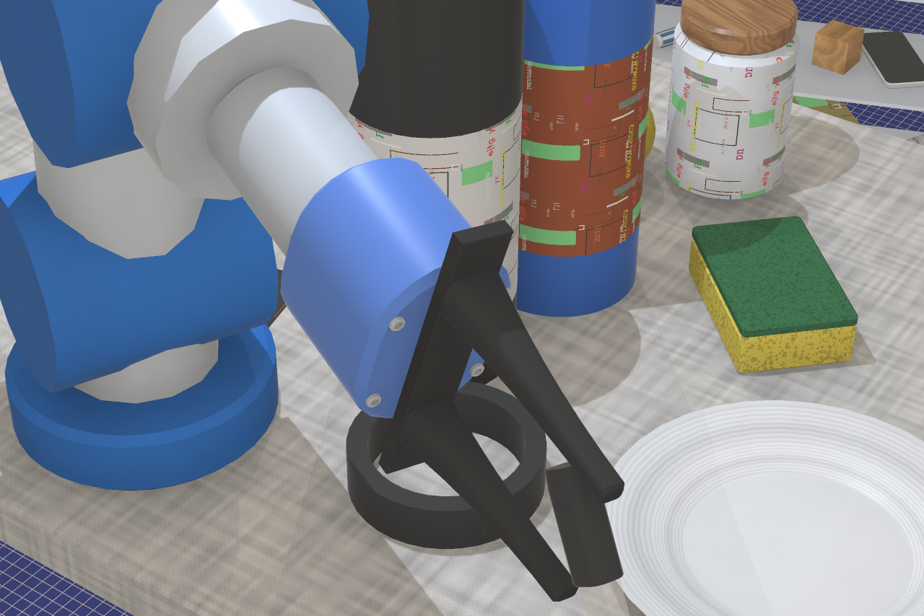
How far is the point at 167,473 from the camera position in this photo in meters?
0.91

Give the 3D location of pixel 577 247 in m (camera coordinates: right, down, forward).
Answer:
(0.061, -0.032, 0.999)

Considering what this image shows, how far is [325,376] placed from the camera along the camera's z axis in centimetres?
98.3

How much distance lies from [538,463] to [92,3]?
358mm

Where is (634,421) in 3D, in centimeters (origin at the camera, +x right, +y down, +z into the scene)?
(8.7, 5.7, 95.6)

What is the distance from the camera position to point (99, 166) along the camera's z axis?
0.82 metres

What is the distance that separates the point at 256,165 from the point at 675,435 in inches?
14.52

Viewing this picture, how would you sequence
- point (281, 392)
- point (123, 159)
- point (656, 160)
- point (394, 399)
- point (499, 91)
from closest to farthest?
point (394, 399), point (123, 159), point (499, 91), point (281, 392), point (656, 160)

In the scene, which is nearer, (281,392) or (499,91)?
(499,91)

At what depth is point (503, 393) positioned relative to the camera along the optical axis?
0.94 meters

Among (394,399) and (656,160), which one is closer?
(394,399)

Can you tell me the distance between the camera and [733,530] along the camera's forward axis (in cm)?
88.6

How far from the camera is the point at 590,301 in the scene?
3.357 ft

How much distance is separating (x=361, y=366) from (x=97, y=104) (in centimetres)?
14.0

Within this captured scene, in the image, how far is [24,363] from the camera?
3.067ft

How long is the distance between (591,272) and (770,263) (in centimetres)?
9.6

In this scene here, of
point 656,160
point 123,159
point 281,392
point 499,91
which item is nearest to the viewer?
point 123,159

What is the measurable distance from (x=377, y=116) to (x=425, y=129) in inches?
0.94

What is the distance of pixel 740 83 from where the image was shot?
3.483 feet

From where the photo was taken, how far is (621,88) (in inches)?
37.40

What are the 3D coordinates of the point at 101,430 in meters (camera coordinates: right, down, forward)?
(-0.170, 0.058, 0.894)

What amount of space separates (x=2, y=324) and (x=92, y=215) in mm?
204
